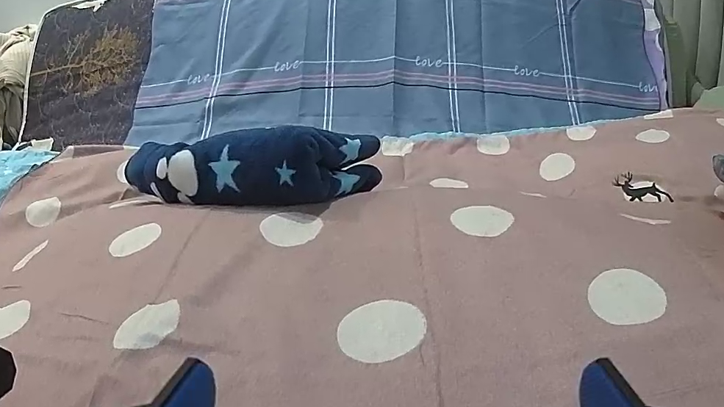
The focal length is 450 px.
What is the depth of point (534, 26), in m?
1.057
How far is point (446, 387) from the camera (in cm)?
28.4
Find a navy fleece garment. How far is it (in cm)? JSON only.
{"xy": [290, 162], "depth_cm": 49.4}
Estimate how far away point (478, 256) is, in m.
0.413
